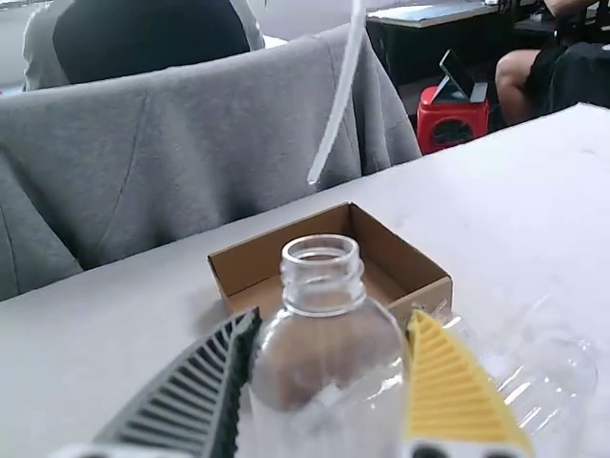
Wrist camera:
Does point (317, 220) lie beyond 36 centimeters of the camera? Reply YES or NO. YES
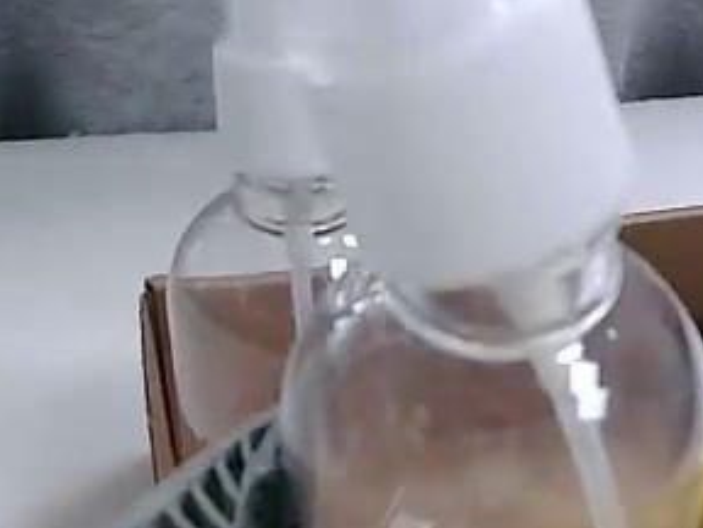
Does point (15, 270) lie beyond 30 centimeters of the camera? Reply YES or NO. YES
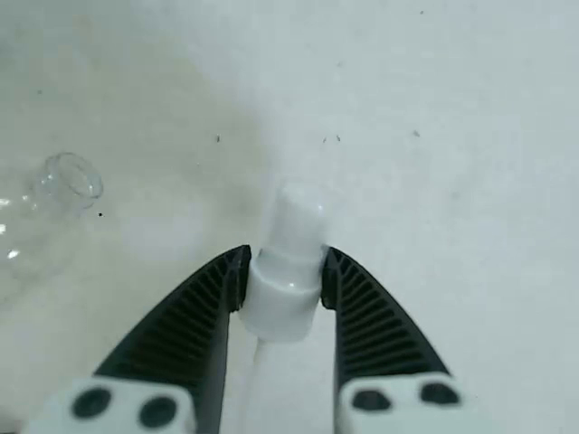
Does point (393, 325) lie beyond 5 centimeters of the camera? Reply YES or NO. YES
